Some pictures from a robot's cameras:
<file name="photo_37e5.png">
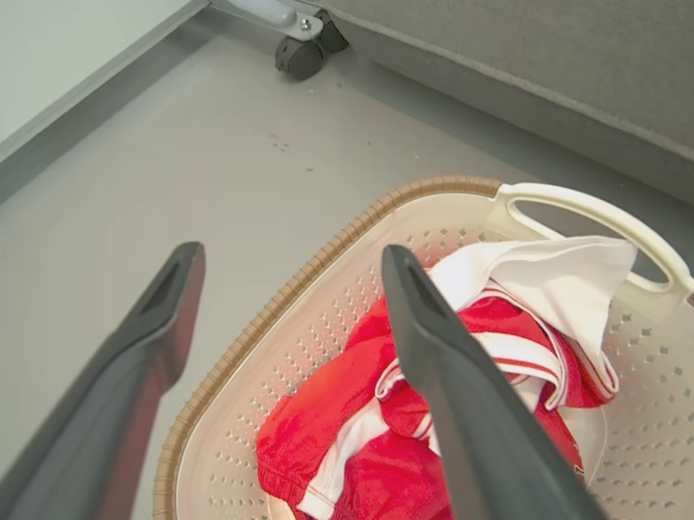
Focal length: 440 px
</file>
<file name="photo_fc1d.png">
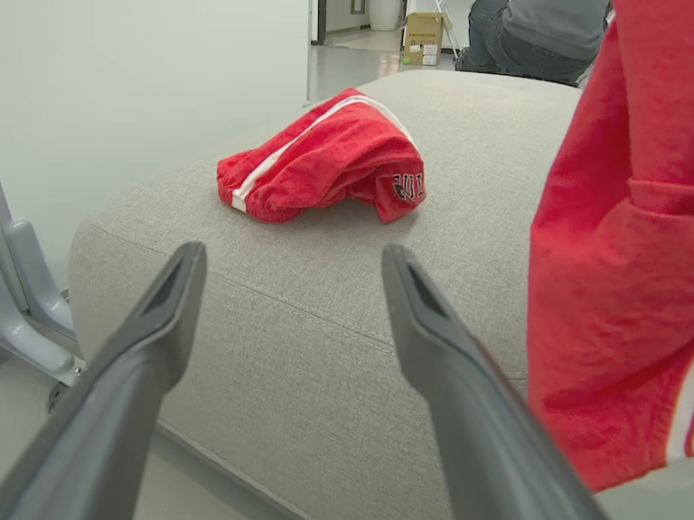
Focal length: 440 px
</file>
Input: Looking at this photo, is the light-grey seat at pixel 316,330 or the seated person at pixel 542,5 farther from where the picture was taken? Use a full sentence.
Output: Of the light-grey seat at pixel 316,330 and the seated person at pixel 542,5, the more distant from the viewpoint is the seated person.
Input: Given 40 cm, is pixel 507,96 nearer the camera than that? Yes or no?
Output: no
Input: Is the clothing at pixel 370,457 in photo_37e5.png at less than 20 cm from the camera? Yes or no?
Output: no
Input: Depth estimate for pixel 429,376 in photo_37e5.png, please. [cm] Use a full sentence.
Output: Pixel 429,376 in photo_37e5.png appears at a camera distance of 8.5 cm.
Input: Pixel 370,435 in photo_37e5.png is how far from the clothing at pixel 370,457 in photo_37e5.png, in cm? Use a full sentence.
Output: distance from the clothing at pixel 370,457 in photo_37e5.png to pixel 370,435 in photo_37e5.png is roughly 1.4 cm
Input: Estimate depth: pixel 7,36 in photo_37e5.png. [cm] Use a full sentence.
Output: In camera coordinates, pixel 7,36 in photo_37e5.png has a depth of 43.1 cm.
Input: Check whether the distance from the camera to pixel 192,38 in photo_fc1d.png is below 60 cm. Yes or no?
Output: no
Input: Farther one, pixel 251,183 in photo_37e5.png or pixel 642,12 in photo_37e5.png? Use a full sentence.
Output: As for pixel 251,183 in photo_37e5.png and pixel 642,12 in photo_37e5.png, the farther away is pixel 251,183 in photo_37e5.png.
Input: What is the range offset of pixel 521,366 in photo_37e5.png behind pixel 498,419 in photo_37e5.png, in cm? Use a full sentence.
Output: From the camera, pixel 521,366 in photo_37e5.png is more distant than pixel 498,419 in photo_37e5.png by 22.0 cm.
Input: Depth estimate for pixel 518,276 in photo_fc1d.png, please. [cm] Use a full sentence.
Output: The estimated depth of pixel 518,276 in photo_fc1d.png from the camera is 37.9 cm.
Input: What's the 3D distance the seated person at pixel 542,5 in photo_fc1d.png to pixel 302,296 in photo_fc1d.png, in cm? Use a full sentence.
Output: The distance of the seated person at pixel 542,5 in photo_fc1d.png from pixel 302,296 in photo_fc1d.png is about 211.1 cm.
